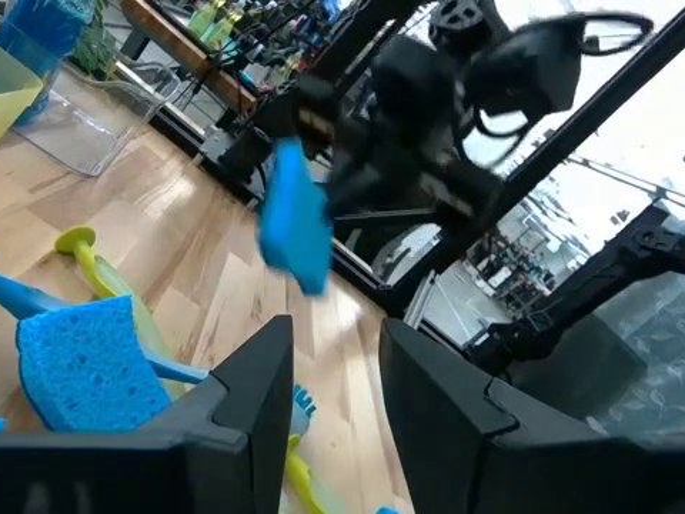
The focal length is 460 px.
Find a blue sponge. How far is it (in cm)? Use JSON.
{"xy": [94, 391], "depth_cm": 23.7}
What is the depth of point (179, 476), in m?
0.036
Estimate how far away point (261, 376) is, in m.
0.075
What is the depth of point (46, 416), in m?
0.217
